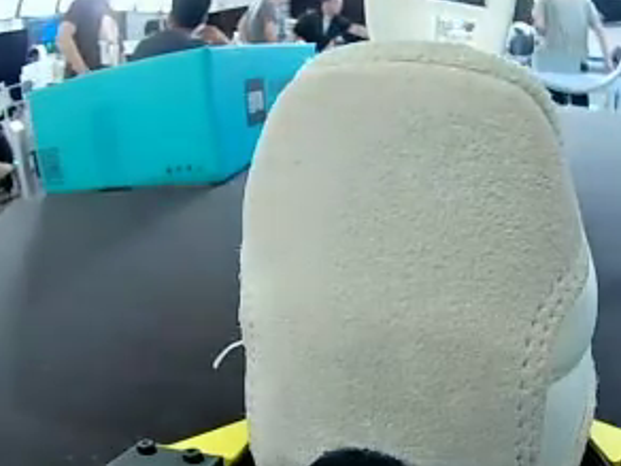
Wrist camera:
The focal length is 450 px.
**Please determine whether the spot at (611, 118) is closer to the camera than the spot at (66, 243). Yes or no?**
no

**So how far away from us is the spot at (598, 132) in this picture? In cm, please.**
59.5 centimeters

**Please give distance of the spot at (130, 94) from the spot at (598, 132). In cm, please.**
66.6 centimeters

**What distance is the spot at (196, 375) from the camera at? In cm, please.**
18.7 centimeters

